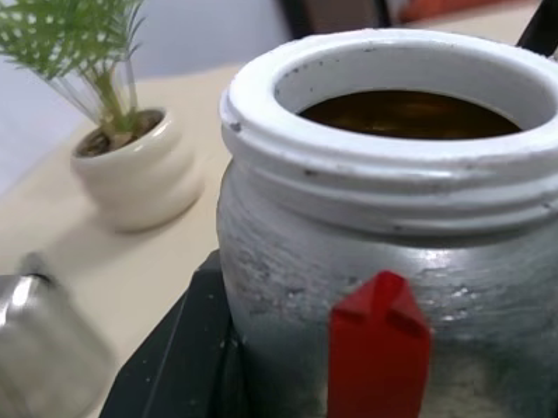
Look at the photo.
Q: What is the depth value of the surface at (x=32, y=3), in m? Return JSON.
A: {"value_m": 0.394}
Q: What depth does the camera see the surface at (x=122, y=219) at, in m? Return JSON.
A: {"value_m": 0.476}
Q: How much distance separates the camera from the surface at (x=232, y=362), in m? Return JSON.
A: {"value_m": 0.065}
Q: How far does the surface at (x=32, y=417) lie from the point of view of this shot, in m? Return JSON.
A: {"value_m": 0.319}
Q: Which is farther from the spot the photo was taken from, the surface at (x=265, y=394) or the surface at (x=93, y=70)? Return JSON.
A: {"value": "surface at (x=93, y=70)"}
